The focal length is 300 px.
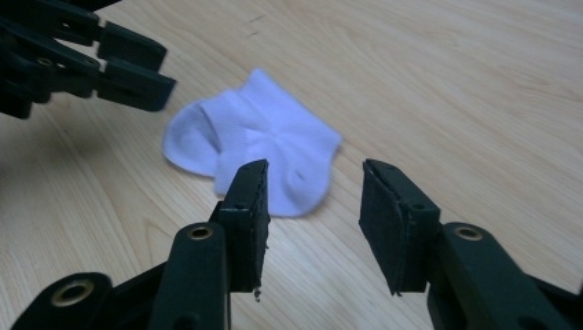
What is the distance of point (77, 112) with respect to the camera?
23.7cm

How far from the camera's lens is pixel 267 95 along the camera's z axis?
0.207 meters

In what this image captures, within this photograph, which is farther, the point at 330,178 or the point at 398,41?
the point at 398,41

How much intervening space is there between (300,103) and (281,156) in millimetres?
58

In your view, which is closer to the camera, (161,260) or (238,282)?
(238,282)

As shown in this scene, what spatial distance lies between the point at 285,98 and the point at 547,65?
0.217m

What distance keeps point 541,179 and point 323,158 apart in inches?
5.21

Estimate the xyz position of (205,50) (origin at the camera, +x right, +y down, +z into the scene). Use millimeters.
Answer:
(-79, -106, 275)

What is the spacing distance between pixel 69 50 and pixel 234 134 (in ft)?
0.306

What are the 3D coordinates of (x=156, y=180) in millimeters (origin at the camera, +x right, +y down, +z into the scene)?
(-88, 11, 194)

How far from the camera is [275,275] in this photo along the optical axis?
15.5cm

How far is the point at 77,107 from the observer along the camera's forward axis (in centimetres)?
23.9

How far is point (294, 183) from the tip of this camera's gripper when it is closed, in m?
0.064

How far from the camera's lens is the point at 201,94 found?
9.48 inches

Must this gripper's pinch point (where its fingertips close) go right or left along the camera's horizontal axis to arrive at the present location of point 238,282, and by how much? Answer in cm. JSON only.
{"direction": "left", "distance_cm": 2.2}

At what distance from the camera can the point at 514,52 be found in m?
0.251

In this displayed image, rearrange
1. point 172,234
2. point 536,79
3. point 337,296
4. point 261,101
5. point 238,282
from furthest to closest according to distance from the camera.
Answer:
1. point 536,79
2. point 261,101
3. point 172,234
4. point 337,296
5. point 238,282

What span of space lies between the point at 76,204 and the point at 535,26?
0.398 m

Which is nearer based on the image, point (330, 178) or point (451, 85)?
point (330, 178)

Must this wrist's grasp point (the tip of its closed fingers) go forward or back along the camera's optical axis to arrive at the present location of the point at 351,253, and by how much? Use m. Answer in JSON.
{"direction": "forward", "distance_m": 0.048}

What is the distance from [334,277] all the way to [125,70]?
157mm

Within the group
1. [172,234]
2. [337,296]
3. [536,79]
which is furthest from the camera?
[536,79]

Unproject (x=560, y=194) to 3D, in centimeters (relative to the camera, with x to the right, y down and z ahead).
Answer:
(15.8, 1.8, 17.4)

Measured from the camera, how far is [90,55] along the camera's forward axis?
0.272 m

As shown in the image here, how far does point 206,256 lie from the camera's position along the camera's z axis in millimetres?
61

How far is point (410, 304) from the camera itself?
0.144 meters

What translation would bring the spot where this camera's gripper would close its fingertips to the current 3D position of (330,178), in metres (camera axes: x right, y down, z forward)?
(0.016, 0.002, 0.077)
